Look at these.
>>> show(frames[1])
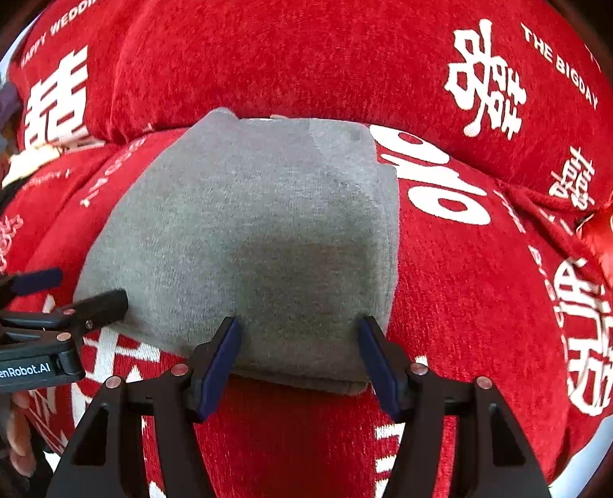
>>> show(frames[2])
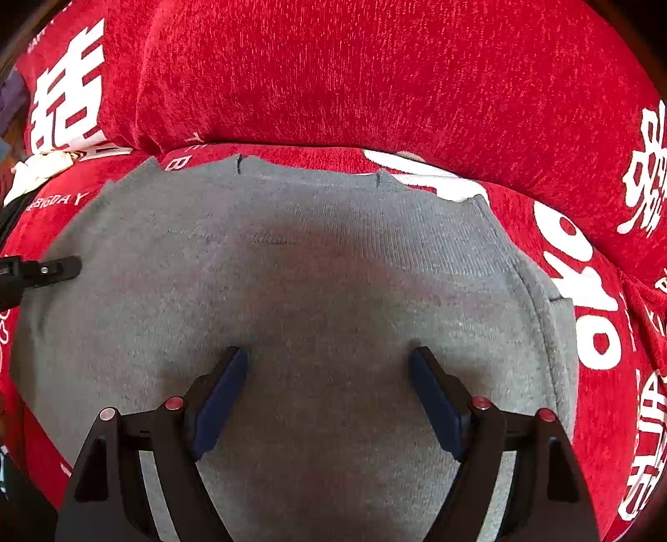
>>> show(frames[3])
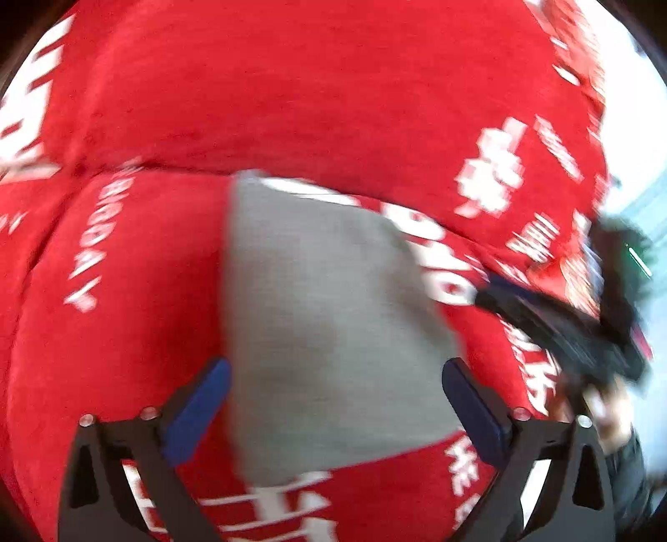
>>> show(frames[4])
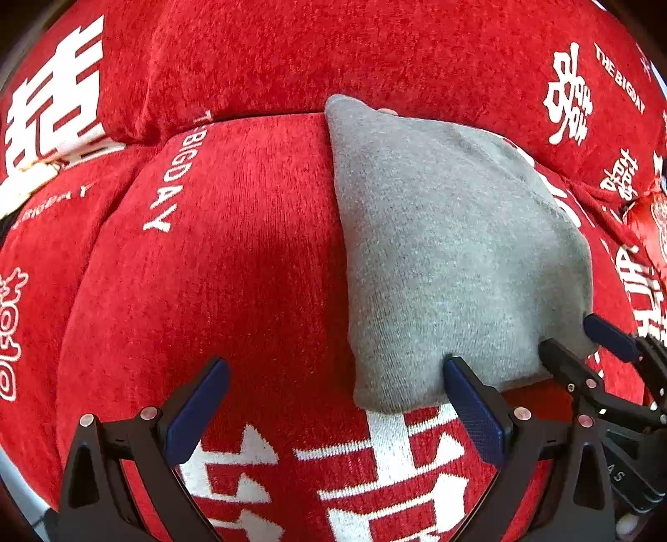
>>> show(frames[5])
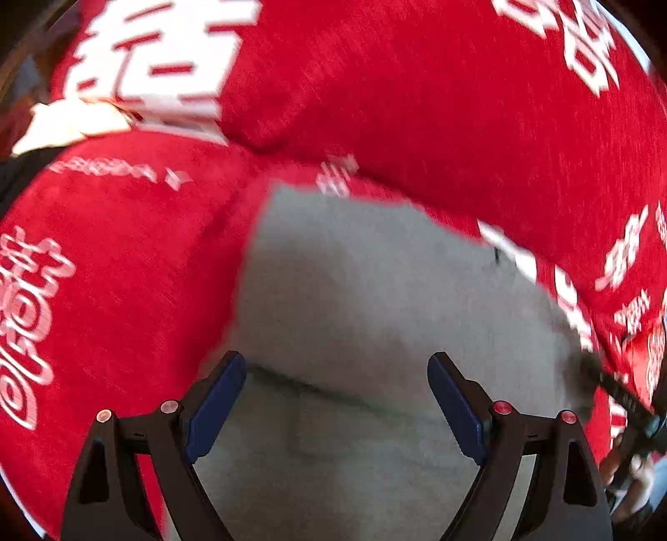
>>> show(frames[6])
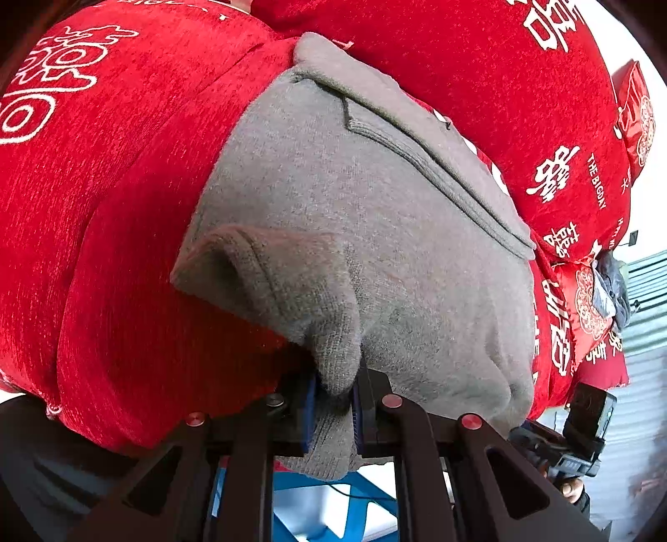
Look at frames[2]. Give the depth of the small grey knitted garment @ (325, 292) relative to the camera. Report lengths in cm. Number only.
13.5
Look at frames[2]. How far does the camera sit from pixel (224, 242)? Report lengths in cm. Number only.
15.4
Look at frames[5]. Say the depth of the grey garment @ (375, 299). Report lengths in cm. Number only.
17.6
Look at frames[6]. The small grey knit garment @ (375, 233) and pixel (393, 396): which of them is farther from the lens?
small grey knit garment @ (375, 233)
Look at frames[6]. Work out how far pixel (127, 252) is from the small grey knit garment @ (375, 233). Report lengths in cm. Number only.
13.2
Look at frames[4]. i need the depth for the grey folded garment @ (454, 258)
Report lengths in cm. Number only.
11.1
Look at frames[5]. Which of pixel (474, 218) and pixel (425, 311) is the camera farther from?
pixel (474, 218)
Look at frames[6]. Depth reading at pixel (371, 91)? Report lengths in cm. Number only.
19.1
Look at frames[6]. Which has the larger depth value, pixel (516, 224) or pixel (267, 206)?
pixel (516, 224)
